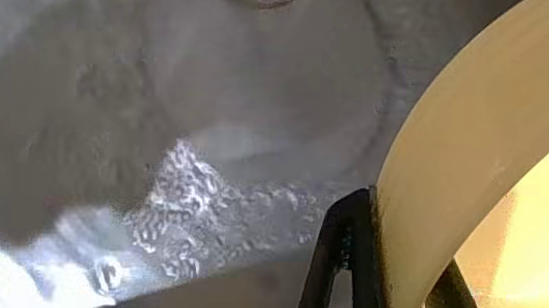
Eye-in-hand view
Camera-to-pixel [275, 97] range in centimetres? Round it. 47 centimeters
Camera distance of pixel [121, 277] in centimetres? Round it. 42 centimeters
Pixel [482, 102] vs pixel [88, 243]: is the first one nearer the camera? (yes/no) yes
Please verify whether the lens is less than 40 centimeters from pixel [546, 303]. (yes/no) yes
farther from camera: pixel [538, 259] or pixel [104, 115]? pixel [104, 115]
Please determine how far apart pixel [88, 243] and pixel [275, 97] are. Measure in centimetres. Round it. 15 centimeters
